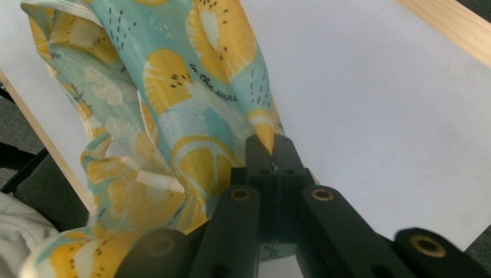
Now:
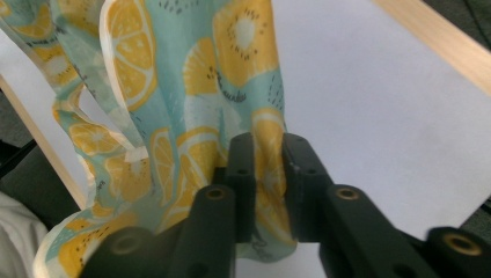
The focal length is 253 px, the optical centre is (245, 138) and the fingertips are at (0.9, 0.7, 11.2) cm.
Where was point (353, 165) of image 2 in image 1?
[367, 165]
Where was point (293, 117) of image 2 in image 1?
[301, 116]
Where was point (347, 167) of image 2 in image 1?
[360, 168]
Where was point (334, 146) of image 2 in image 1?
[345, 146]
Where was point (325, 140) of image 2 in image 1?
[336, 140]
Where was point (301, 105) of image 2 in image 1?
[309, 104]
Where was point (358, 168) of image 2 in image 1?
[372, 169]
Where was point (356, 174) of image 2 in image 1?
[369, 175]
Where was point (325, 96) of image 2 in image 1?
[335, 94]
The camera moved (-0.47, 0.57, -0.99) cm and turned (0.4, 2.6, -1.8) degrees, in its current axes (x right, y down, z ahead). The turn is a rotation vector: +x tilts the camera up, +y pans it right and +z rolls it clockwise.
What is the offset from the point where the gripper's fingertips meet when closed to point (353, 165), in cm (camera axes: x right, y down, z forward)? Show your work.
In image 1: (367, 165)
Lens distortion: small
Corrected for the turn = (367, 165) rotated by (-0.4, -2.6, 1.8) degrees = (352, 170)
Disparity in y = 170 - 165 = 5 px, too small to triangulate
Estimated depth: about 33.1 cm
Right of the camera: about 14.3 cm
Down from the camera: about 3.5 cm
From the fingertips = (right, down, depth) - fingertips = (14.3, 3.5, 33.1) - (0.9, 0.7, 11.2) = (13.4, 2.8, 21.9) cm
Between the fingers? no
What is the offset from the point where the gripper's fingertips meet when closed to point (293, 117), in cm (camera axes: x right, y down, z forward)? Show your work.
In image 1: (301, 116)
Lens distortion: small
Corrected for the turn = (301, 116) rotated by (-0.4, -2.6, 1.8) degrees = (290, 120)
Disparity in x = 290 - 293 = -3 px, too small to triangulate
Estimated depth: about 35.0 cm
Right of the camera = (x - centre x) * depth / focal length = (293 - 245) * 35.0 / 253 = 6.6 cm
Down from the camera = (y - centre y) * depth / focal length = (117 - 138) * 35.0 / 253 = -2.9 cm
From the fingertips = (right, down, depth) - fingertips = (6.6, -2.9, 35.0) - (0.9, 0.7, 11.2) = (5.7, -3.6, 23.8) cm
Between the fingers? no
